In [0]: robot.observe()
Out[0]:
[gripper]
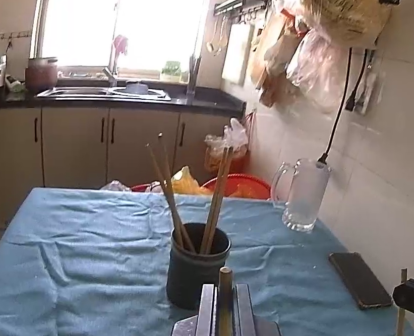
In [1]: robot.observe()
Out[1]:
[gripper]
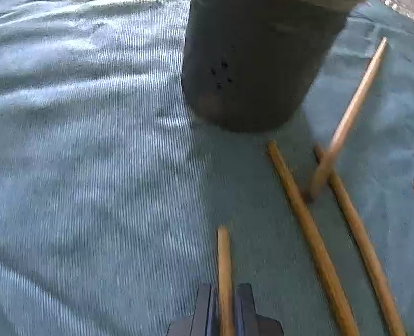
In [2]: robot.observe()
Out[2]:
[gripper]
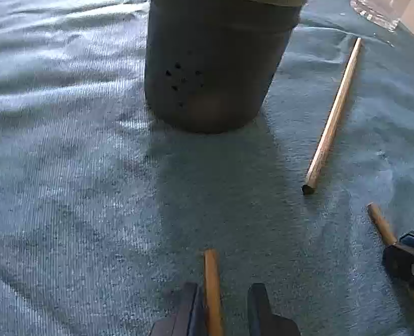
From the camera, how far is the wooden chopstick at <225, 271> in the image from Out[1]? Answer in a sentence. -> The wooden chopstick at <225, 271> in the image from Out[1] is at a depth of 12.7 cm.
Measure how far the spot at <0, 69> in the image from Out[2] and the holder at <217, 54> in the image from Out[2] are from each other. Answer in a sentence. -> The holder at <217, 54> in the image from Out[2] lies at a distance from the spot at <0, 69> in the image from Out[2] of about 17.7 cm.
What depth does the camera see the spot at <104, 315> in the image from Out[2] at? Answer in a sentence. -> The spot at <104, 315> in the image from Out[2] lies at roughly 11.3 cm from the camera.
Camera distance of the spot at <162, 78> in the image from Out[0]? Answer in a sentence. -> The depth of the spot at <162, 78> in the image from Out[0] is 209.4 cm.
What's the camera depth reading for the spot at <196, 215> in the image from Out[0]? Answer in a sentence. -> The photo places the spot at <196, 215> in the image from Out[0] at a depth of 67.3 cm.
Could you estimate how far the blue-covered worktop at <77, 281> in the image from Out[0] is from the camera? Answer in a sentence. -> The distance between the lens and the blue-covered worktop at <77, 281> in the image from Out[0] is 41.8 cm.
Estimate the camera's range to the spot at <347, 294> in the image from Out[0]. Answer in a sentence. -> In camera coordinates, the spot at <347, 294> in the image from Out[0] has a depth of 48.0 cm.
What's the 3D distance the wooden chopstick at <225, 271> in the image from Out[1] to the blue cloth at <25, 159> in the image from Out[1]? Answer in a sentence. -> A string stretched from the wooden chopstick at <225, 271> in the image from Out[1] to the blue cloth at <25, 159> in the image from Out[1] would measure 12.0 cm.
